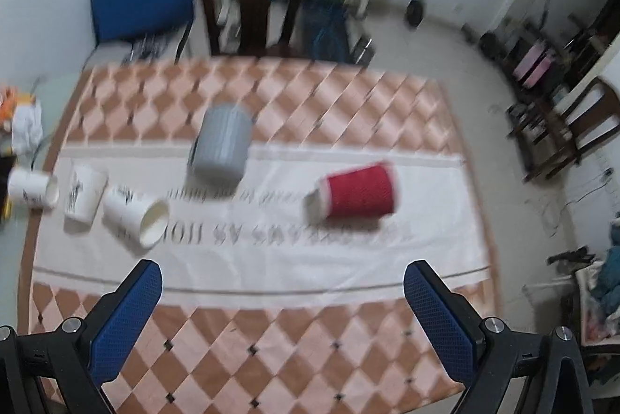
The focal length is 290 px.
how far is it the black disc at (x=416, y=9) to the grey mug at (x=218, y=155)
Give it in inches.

~94.7 inches

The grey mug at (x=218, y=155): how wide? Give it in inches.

I'd put it at 3.1 inches.

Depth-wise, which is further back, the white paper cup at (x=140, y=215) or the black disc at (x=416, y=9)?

the black disc

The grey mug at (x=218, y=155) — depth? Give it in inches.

Roughly 15.6 inches from the viewpoint.

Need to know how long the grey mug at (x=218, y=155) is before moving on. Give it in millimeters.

Estimated 121 millimeters.

